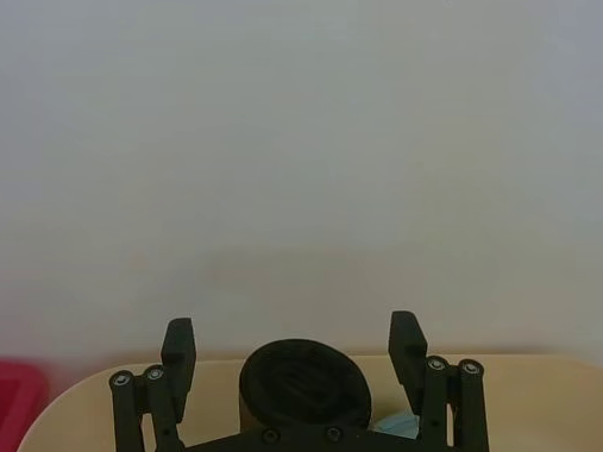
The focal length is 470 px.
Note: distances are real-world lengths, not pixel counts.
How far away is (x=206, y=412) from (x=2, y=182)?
18.1 centimetres

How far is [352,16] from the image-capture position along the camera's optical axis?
18.3 centimetres

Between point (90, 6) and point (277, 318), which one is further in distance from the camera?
point (277, 318)

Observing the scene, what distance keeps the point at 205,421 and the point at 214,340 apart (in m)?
0.058

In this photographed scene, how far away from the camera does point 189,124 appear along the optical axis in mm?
204

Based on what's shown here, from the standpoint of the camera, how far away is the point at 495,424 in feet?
1.029

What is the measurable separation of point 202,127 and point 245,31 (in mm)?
46

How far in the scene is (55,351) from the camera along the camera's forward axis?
11.01 inches

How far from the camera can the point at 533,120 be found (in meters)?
0.214

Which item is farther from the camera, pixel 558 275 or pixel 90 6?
pixel 558 275

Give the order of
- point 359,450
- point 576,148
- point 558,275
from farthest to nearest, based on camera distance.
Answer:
point 558,275, point 576,148, point 359,450

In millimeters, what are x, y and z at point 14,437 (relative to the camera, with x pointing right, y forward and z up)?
(-149, 233, -110)

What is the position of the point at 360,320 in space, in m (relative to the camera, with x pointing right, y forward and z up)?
(0.035, 0.284, -0.057)

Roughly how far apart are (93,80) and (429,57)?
14.0 cm

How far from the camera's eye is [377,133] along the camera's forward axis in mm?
213

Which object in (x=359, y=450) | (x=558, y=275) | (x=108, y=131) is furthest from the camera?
(x=558, y=275)

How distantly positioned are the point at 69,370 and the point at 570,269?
307 mm

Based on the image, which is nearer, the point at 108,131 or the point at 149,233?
the point at 108,131

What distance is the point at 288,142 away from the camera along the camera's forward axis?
21.3 centimetres

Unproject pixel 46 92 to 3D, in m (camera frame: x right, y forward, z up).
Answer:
(-0.108, 0.190, 0.057)

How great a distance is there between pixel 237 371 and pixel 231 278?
0.061 metres

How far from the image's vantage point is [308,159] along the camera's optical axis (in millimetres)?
219

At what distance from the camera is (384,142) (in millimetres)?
216
